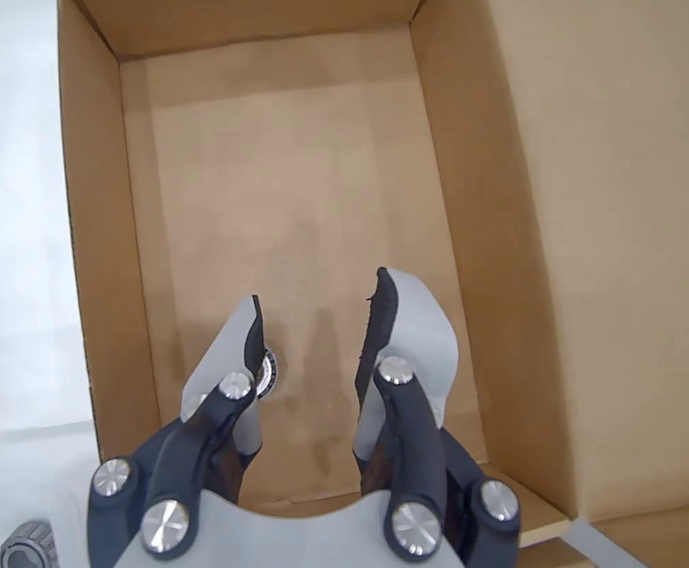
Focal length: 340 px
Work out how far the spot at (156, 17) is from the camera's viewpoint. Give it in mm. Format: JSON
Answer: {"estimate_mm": 183}
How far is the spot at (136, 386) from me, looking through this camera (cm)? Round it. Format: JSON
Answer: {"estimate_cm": 16}
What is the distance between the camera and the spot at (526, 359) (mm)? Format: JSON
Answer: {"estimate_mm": 176}
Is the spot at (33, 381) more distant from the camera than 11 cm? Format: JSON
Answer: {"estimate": true}
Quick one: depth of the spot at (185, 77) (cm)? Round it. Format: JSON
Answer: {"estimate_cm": 21}
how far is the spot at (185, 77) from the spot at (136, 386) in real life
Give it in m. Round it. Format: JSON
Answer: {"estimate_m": 0.20}
